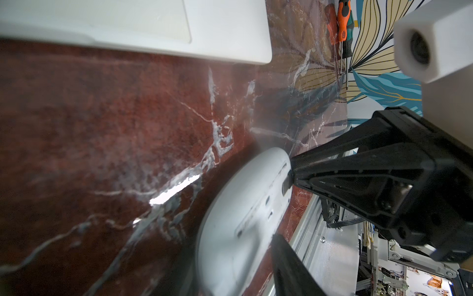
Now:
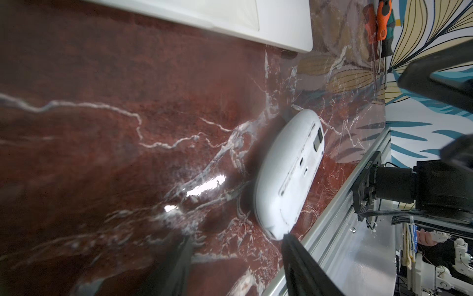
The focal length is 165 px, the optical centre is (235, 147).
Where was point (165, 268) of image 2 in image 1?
on the gripper
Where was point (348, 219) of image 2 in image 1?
[318, 230]
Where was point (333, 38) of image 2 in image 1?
[296, 42]
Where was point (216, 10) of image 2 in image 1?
[100, 14]
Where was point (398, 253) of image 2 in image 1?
[360, 237]
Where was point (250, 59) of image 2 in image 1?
[184, 81]
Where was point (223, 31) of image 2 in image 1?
[122, 47]
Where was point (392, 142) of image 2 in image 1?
hidden
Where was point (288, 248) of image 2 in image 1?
on the gripper
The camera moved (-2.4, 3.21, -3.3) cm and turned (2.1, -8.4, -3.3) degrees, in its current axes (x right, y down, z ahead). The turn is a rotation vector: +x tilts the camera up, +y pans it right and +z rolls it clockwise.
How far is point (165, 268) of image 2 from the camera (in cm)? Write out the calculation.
In image 1: it moves with the camera, so can't triangulate
Depth by eye: about 6.8 cm
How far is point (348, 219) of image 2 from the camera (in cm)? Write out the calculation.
In image 1: (318, 230)
Lens distortion: small, but non-square pixels can throw off triangulation
Depth by eye: about 28.0 cm
